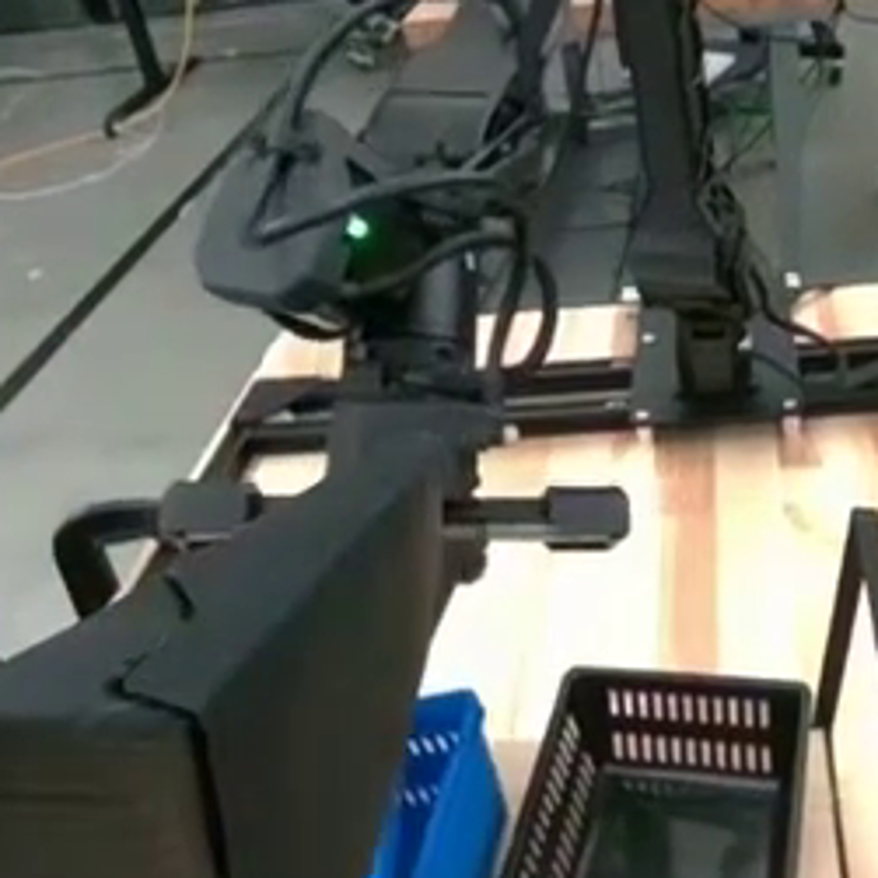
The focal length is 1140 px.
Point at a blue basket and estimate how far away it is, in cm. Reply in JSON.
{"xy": [445, 827], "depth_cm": 47.7}
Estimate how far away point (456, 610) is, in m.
0.70
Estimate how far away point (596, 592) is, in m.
0.70
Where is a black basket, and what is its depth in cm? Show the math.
Location: (673, 760)
Edge pixels: (530, 783), (799, 802)
Apparent span = √((799 - 530)² + (802 - 783)²) = 270 px
Physical span ≈ 12.0 cm
Distance = focal length × physical span / apparent span = 1140 × 12.0 / 270 = 50.7 cm
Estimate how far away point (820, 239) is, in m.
2.80
